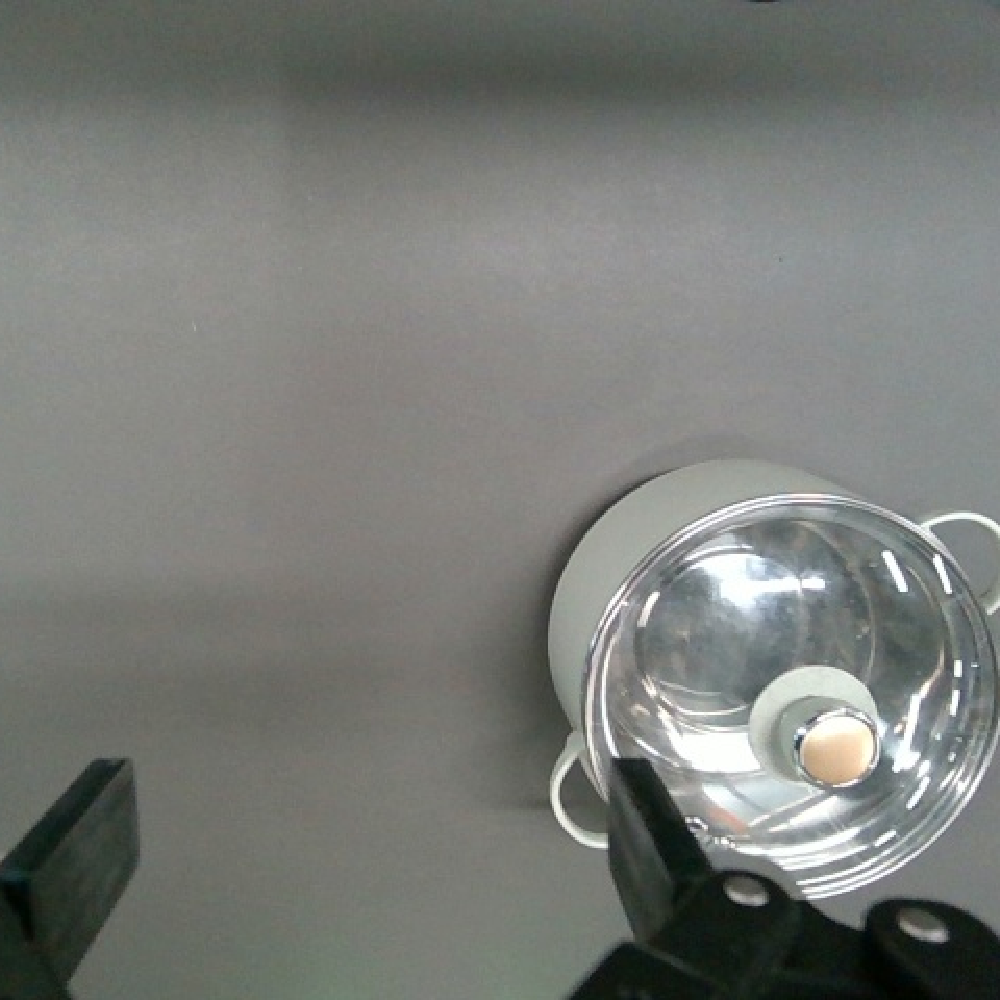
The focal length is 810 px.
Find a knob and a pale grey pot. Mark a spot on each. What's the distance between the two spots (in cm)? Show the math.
Knob: pixel (832, 742), depth ≈ 40.8 cm
Pale grey pot: pixel (623, 551), depth ≈ 49.5 cm
Difference across the image ≈ 12.5 cm
Depth difference = 49.5 - 40.8 = 8.7 cm
Distance = √(difference across the image² + depth difference²) = √(12.5² + 8.7²) = 15.2 cm
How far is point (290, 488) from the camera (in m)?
0.578
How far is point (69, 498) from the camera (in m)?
0.582
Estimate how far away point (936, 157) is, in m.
0.533
